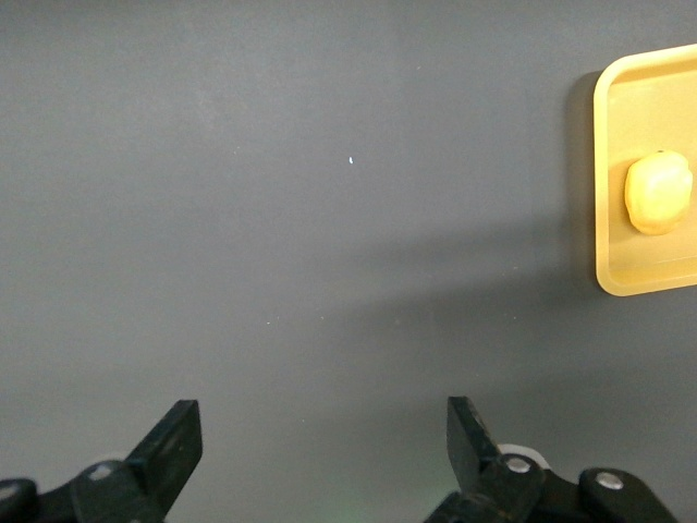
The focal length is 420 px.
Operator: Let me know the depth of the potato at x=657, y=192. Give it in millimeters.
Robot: About 442 millimeters.
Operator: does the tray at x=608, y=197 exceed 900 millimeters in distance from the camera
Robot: No.
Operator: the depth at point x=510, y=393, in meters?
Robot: About 0.55 meters.
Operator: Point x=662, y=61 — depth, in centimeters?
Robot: About 43 centimeters.
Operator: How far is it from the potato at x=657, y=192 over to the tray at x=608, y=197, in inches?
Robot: About 2 inches.
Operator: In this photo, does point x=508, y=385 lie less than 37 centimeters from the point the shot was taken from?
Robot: No.
